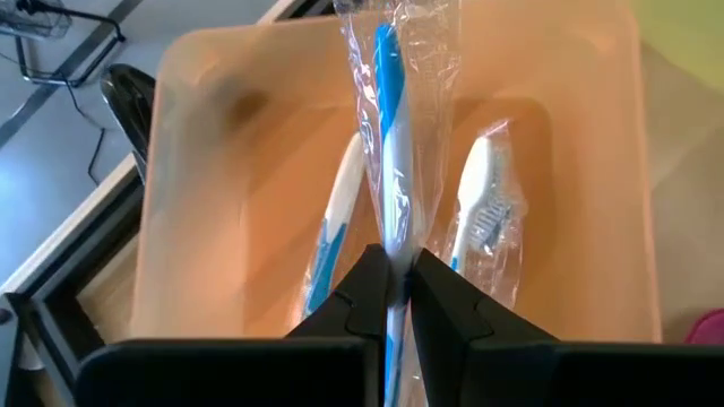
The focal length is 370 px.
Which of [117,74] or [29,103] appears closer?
[117,74]

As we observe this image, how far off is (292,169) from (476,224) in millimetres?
106

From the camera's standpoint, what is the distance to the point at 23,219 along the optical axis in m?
1.438

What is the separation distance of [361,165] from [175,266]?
10.2 cm

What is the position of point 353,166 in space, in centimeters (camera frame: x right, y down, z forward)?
(-0.6, -2.1, 19.2)

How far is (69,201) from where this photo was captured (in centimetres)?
139.3

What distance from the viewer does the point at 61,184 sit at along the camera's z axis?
1412 mm

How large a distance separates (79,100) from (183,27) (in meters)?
0.529

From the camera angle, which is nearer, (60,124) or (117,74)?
(117,74)

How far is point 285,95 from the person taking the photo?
0.658 ft

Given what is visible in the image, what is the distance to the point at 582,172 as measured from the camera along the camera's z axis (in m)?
0.180

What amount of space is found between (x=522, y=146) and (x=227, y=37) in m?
0.150

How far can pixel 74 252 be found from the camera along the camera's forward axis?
22.3 centimetres

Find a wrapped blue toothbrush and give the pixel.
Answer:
[390, 170]

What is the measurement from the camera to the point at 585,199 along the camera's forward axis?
0.178m

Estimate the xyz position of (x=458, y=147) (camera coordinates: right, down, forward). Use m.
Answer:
(0.049, -0.031, 0.191)

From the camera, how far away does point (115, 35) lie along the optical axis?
141.2 cm

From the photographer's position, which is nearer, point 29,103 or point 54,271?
point 54,271
